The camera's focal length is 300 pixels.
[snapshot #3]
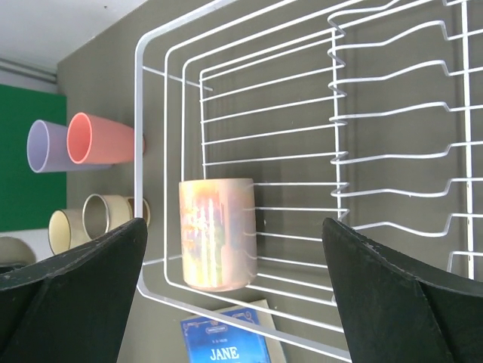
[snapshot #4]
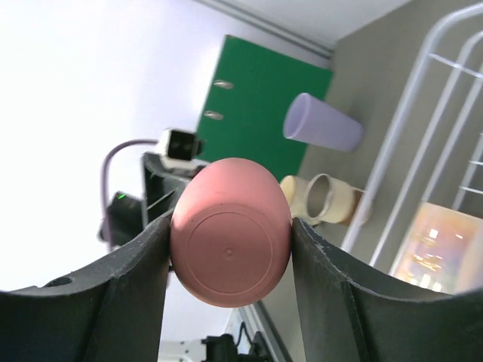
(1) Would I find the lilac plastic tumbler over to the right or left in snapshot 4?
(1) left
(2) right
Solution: 2
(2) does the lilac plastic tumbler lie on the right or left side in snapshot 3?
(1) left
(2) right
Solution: 1
